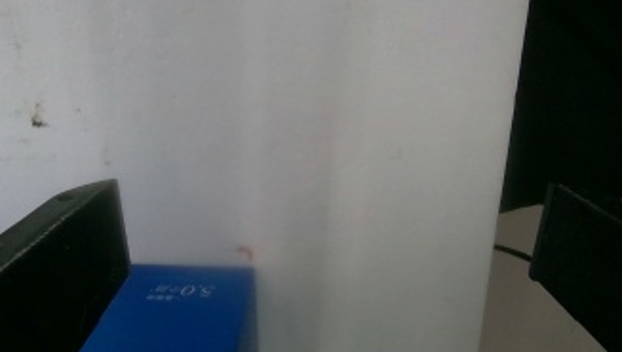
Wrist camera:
**Tell me how far into the scene point (162, 183) sits, measured from the camera.
(A) 23 cm (B) 44 cm (C) 85 cm (D) 12 cm**
A

**What's the length of the vector from point (354, 320) to point (423, 181)?
(A) 10 cm (B) 4 cm**
A

**How much farther from the viewer is point (354, 320) than point (219, 78)?
(A) 5 cm (B) 2 cm (C) 1 cm (D) 3 cm**
A

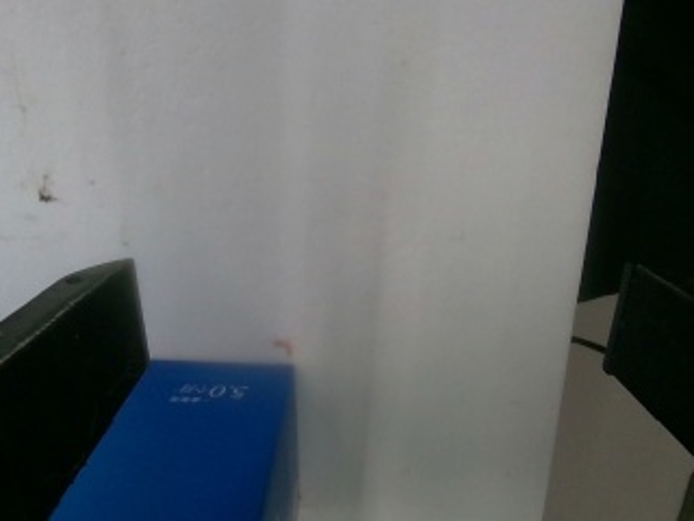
**Tell me how far into the scene point (267, 491) sits, measured from the camera.
(A) 16 cm (B) 9 cm**
A

**What's the length of the vector from point (645, 450) to point (187, 394)?
(A) 248 cm (B) 122 cm**
B

**How much farther from the viewer is point (692, 146) than point (263, 220)?
(A) 8 cm (B) 4 cm**
A

